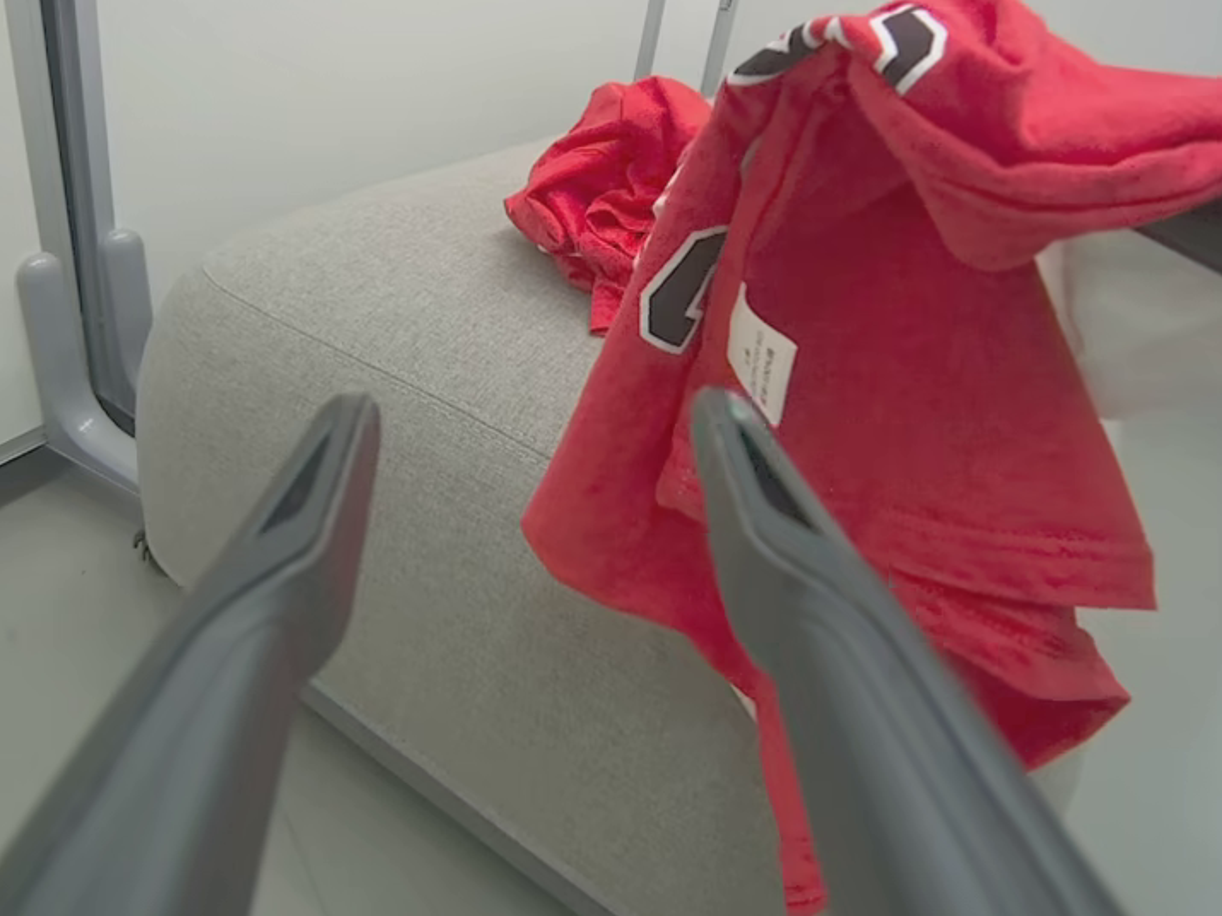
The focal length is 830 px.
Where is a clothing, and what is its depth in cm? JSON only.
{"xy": [922, 140], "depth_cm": 15.6}
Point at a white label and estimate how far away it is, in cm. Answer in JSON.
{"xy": [761, 351], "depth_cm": 22.7}
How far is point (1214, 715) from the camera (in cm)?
74.4
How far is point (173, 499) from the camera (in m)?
0.538
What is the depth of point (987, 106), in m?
0.154
